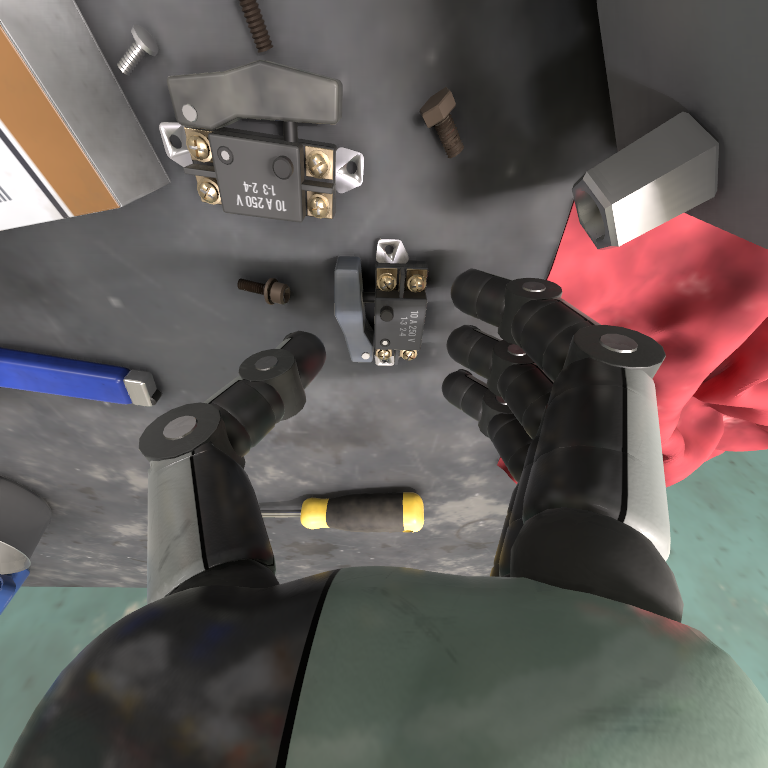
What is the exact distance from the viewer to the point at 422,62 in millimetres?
96

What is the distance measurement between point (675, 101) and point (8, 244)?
22.5cm

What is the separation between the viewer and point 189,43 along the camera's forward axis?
9.3 centimetres

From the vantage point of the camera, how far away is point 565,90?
0.329 feet

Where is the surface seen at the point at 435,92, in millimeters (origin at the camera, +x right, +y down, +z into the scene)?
(16, -92, 100)

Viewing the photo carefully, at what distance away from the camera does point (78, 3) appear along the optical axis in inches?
3.44

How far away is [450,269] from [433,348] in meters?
0.044

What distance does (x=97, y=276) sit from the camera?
5.55 inches

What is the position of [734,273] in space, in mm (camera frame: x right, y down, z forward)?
(137, -43, 124)

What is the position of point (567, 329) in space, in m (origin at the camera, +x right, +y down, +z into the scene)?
(0.045, -0.013, 0.079)

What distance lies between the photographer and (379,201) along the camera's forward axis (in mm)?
121

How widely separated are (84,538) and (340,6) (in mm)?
486

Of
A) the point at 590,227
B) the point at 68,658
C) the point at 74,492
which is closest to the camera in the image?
the point at 590,227

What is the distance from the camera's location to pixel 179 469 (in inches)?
3.00

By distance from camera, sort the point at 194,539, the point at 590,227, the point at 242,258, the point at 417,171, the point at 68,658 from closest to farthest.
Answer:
the point at 194,539
the point at 590,227
the point at 417,171
the point at 242,258
the point at 68,658

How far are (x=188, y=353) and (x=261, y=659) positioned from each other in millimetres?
175

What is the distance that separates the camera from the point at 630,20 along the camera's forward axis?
0.222 ft

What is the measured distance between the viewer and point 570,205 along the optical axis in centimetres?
12.3

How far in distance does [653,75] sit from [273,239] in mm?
121

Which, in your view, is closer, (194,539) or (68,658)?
(194,539)

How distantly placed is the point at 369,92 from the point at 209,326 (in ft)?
0.392

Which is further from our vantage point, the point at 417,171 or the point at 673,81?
the point at 417,171

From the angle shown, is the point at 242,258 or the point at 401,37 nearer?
the point at 401,37
